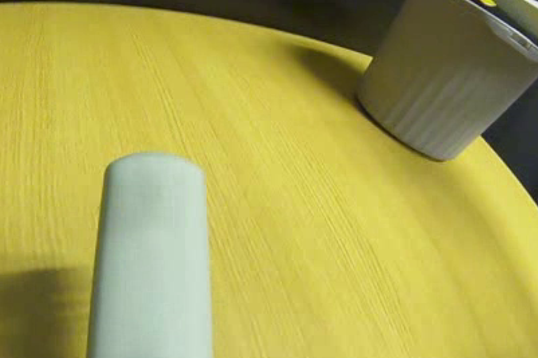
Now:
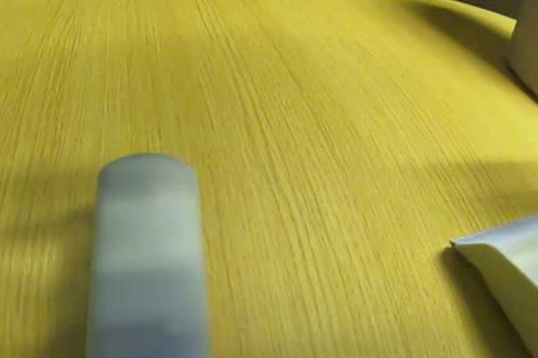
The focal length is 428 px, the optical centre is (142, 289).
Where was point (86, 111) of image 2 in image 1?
[67, 105]
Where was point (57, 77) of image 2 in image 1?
[41, 80]
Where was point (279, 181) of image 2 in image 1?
[190, 155]
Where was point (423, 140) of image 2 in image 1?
[278, 138]
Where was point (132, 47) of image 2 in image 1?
[91, 66]
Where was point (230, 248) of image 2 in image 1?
hidden
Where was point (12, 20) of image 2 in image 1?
out of view
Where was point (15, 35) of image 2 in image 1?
out of view
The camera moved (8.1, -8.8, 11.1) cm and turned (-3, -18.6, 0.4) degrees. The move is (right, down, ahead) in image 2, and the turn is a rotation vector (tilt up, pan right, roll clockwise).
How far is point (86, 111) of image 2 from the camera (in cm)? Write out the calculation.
Same point in image 1: (67, 105)
Lens distortion: too large to triangulate
Estimated depth ~ 24.1 cm
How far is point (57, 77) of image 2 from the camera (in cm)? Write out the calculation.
Same point in image 1: (41, 80)
Lens distortion: too large to triangulate
Estimated depth ~ 26.4 cm
